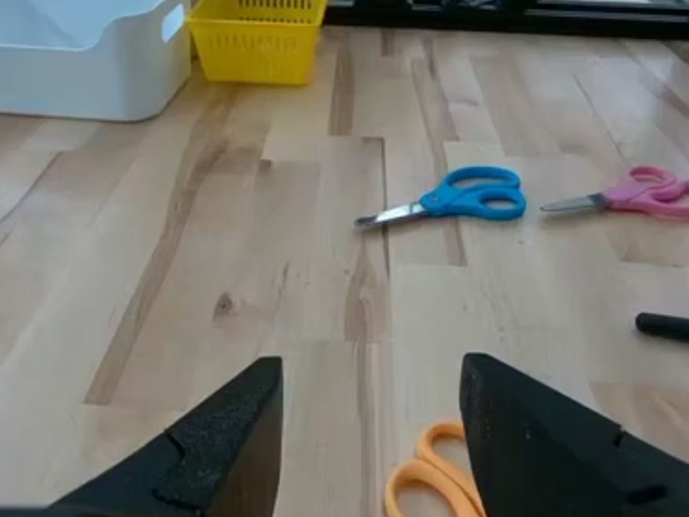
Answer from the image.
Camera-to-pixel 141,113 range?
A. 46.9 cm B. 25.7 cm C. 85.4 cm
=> A.
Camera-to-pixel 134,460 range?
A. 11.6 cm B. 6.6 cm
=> B.
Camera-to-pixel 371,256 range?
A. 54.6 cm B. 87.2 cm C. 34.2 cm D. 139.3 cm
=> C.
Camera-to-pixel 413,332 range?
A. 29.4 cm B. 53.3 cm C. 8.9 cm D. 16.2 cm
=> A.
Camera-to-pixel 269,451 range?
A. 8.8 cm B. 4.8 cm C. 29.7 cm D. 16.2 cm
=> A.
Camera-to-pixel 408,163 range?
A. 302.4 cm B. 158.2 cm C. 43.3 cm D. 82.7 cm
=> C.
